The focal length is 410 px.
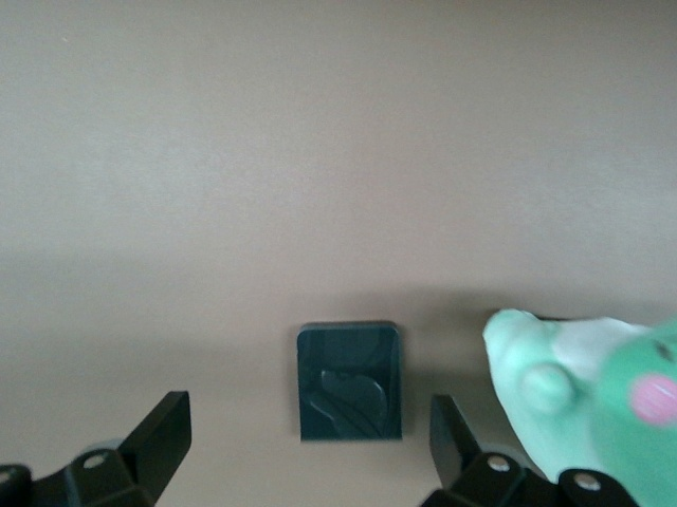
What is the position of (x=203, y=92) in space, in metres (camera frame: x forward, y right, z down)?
(0.289, -0.098, -0.116)

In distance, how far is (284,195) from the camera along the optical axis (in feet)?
0.955

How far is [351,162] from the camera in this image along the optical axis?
28.8 cm

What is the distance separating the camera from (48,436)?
1.008 ft

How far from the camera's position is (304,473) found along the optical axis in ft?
0.992

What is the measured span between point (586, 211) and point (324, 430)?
0.790 feet

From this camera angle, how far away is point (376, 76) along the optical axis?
0.284m

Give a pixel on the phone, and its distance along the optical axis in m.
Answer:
[349,380], 0.289 m

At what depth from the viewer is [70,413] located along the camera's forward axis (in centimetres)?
30.6

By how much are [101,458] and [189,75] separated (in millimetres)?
260

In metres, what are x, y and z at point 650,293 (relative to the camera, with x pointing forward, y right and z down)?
(0.286, 0.218, 0.027)

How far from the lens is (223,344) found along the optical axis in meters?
0.299

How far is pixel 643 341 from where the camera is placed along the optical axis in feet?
0.542

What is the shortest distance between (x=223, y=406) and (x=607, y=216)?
30.7 centimetres

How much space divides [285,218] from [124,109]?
0.140 meters
